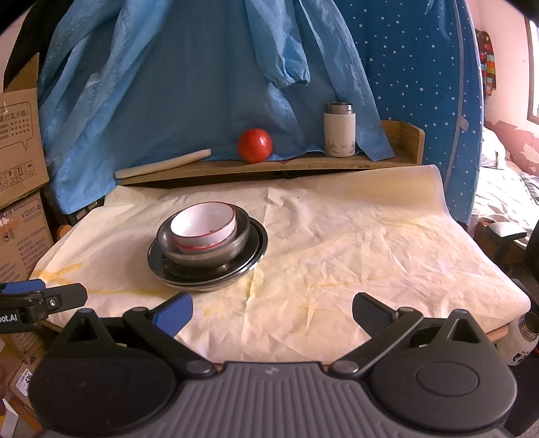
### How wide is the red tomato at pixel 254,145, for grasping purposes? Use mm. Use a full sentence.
The red tomato at pixel 254,145 is approximately 68 mm in width.

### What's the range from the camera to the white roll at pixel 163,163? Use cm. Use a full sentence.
The estimated depth of the white roll at pixel 163,163 from the camera is 50.0 cm.

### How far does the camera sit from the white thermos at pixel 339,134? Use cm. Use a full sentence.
From the viewpoint of this photo, the white thermos at pixel 339,134 is 44.8 cm away.

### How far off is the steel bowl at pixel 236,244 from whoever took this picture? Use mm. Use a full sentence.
The steel bowl at pixel 236,244 lies at roughly 292 mm from the camera.

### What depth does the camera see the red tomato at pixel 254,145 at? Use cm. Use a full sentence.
In camera coordinates, the red tomato at pixel 254,145 has a depth of 45.4 cm.

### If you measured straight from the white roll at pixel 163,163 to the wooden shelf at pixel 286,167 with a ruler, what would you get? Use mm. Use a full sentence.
The white roll at pixel 163,163 and the wooden shelf at pixel 286,167 are 273 mm apart.

